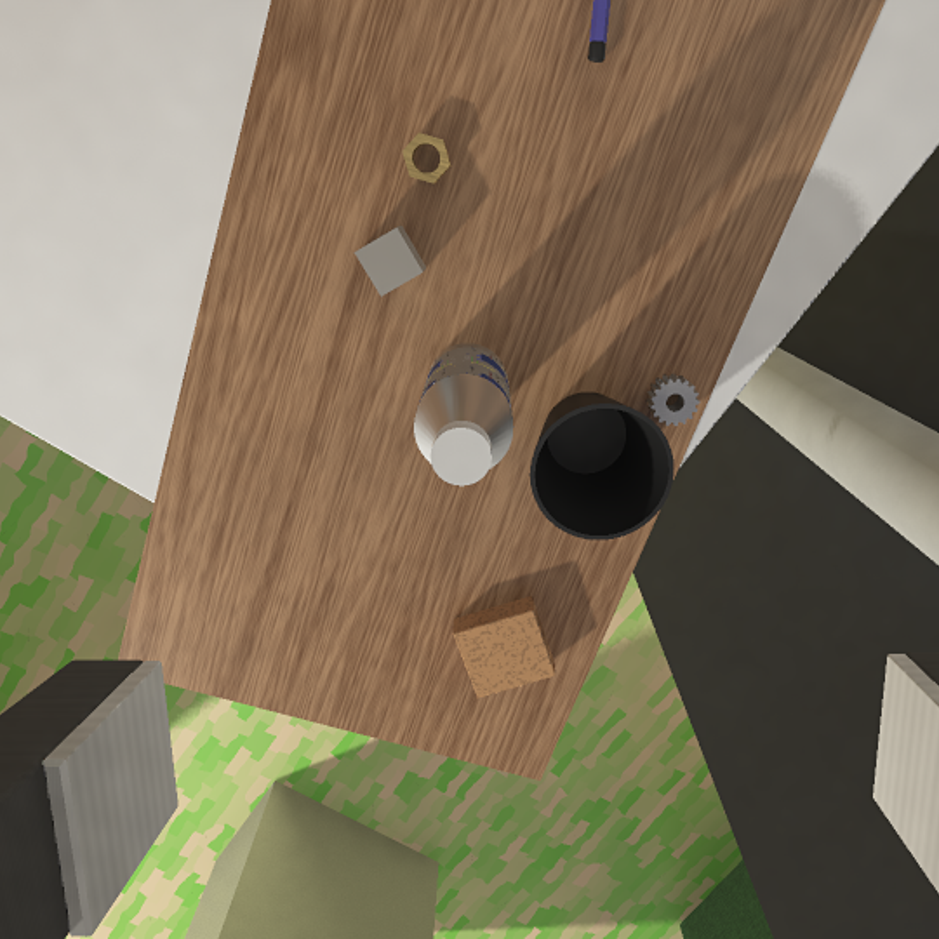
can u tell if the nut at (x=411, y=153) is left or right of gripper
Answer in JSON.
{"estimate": "left"}
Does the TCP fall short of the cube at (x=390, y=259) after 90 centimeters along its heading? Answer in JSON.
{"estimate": false}
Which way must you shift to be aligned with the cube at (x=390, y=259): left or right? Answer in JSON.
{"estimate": "left"}
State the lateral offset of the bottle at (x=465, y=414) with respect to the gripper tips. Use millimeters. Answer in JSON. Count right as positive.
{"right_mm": -31}
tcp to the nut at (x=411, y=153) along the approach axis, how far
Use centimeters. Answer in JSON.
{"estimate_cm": 41.9}
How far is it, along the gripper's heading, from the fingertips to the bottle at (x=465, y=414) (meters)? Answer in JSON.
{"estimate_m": 0.311}
